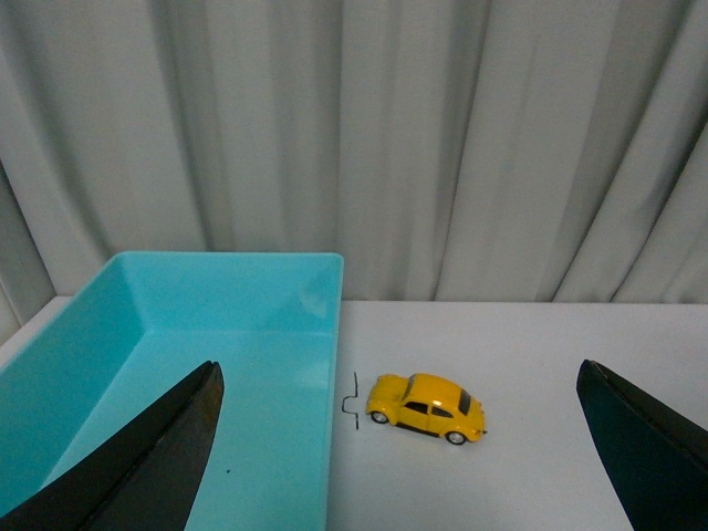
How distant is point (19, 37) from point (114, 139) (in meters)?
0.111

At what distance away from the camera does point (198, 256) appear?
0.464 metres

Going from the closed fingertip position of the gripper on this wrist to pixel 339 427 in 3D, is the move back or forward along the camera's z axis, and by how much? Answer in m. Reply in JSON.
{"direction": "forward", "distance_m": 0.301}

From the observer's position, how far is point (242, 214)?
19.41 inches

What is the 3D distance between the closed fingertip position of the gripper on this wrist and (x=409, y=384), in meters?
0.311

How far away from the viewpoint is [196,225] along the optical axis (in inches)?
19.44

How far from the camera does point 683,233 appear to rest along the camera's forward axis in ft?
1.648

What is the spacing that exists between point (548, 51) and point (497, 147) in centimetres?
9.5

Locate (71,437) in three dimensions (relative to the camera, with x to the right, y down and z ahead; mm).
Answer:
(-247, 145, 383)

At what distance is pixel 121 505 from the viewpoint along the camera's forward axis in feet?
0.211

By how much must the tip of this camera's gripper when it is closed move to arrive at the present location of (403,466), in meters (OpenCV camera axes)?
(0.033, 0.144, 0.272)

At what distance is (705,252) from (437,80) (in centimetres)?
39.2

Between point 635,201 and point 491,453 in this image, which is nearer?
point 491,453

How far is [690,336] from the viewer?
52.4cm

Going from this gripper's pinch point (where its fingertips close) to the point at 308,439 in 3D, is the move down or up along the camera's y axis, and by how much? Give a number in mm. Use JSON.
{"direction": "down", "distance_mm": 126}

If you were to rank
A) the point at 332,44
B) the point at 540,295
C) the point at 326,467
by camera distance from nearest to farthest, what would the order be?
1. the point at 326,467
2. the point at 332,44
3. the point at 540,295

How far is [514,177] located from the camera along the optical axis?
0.467 meters

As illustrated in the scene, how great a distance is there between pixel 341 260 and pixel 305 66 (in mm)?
189

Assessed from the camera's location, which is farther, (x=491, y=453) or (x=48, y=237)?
(x=48, y=237)

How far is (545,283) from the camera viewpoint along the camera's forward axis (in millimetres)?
565

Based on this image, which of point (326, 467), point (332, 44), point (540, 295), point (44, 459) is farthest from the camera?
point (540, 295)

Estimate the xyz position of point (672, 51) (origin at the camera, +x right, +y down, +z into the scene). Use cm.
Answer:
(29.0, -20.1, 39.8)

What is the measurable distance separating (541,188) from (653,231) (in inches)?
6.29

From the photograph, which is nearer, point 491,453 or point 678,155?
point 491,453

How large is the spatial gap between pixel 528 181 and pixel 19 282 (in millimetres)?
592

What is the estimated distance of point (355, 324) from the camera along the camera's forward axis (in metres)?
0.528

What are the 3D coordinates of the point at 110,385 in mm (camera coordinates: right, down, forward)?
(-245, 114, 440)
